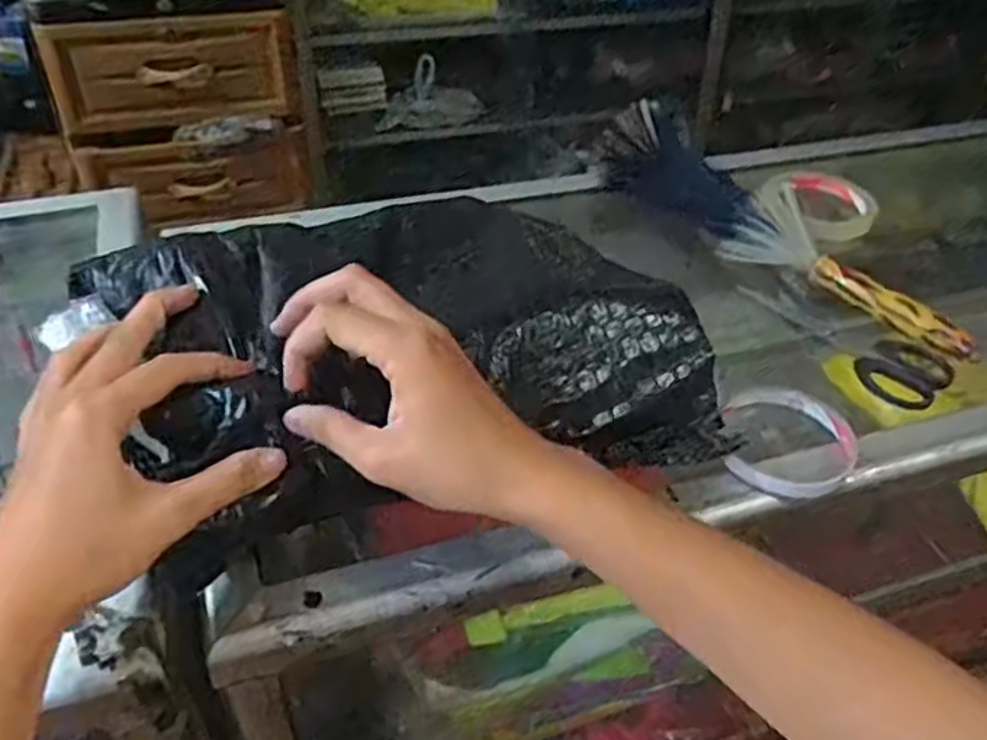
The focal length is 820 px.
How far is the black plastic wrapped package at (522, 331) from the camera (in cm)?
44.1
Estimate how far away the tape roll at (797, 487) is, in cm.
48.7
